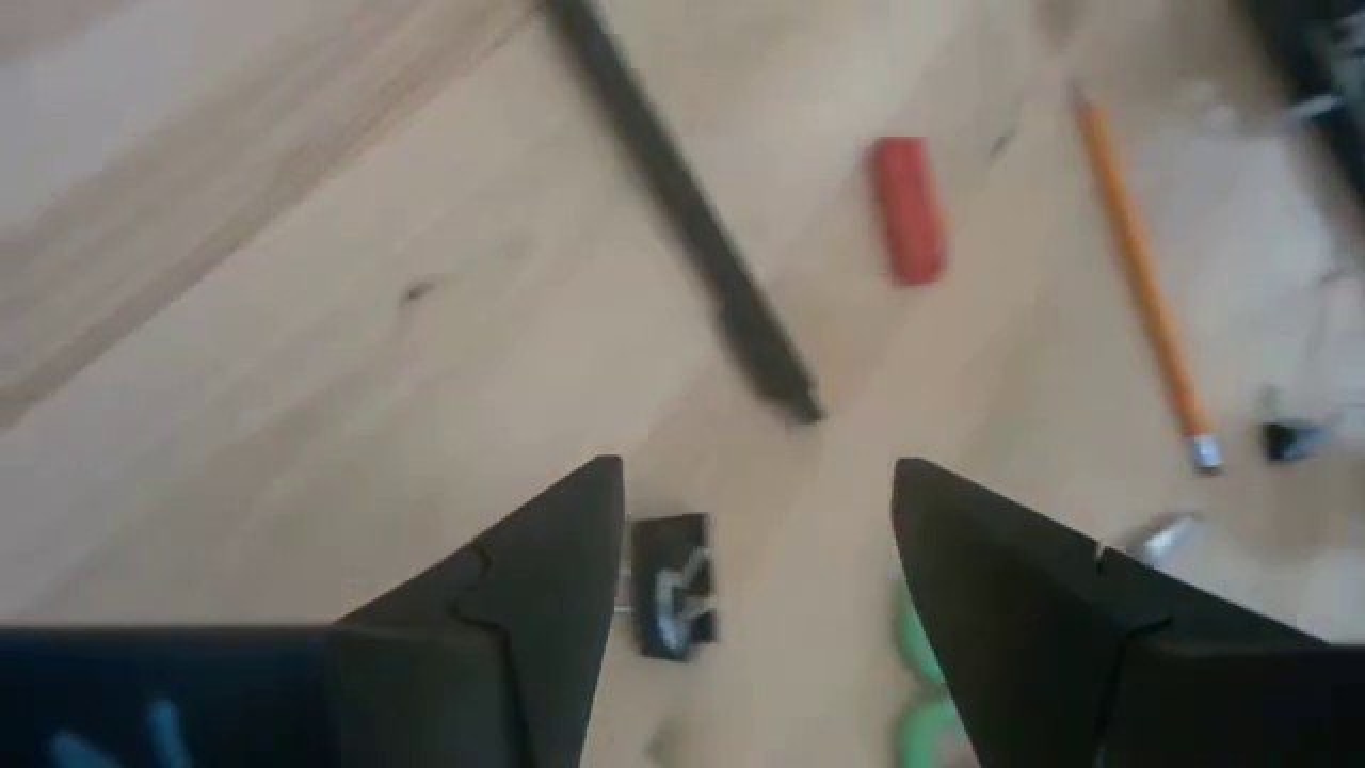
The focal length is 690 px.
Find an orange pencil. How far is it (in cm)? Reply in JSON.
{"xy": [1144, 278], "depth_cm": 30.3}
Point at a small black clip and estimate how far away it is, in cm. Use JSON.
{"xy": [677, 581], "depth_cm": 16.3}
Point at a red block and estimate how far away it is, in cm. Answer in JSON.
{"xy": [909, 208], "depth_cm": 22.2}
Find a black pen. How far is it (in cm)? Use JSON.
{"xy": [683, 203], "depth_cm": 18.4}
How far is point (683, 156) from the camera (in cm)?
18.6
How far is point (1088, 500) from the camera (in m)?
0.264
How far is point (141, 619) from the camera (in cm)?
11.8
